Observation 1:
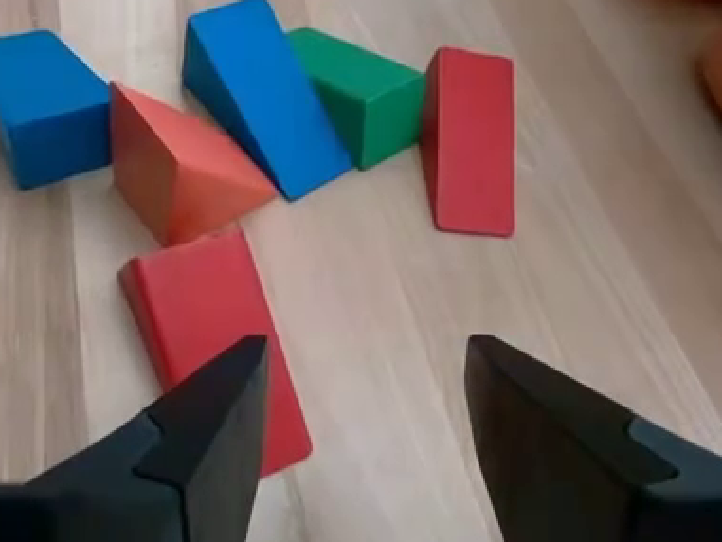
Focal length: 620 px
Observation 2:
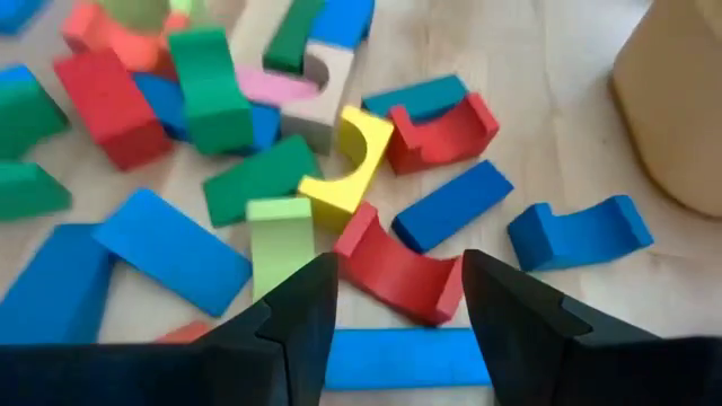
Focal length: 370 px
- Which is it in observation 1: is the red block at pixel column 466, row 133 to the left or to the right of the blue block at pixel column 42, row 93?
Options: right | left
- right
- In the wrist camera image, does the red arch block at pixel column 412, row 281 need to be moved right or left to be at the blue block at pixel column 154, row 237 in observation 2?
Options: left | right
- left
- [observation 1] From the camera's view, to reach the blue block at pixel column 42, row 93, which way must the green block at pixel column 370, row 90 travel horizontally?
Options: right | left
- left
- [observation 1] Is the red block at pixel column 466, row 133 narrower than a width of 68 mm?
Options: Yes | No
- Yes
